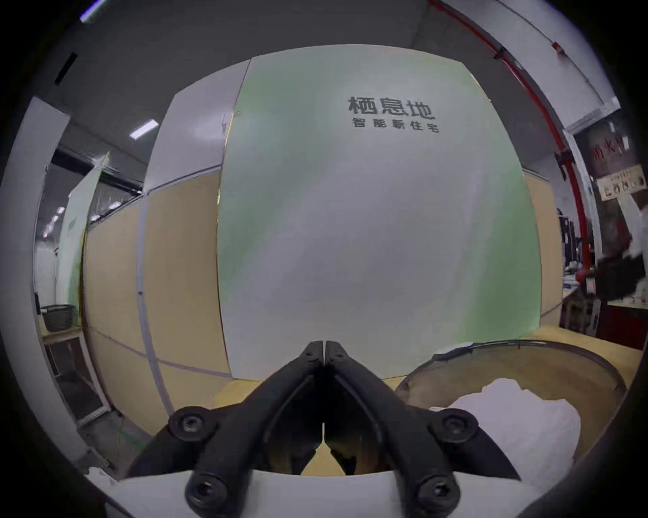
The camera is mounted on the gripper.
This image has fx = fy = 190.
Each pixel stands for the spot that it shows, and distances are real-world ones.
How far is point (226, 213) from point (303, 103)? 0.454 metres
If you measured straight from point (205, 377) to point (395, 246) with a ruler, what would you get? 0.710 metres
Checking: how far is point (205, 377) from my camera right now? 0.473 metres
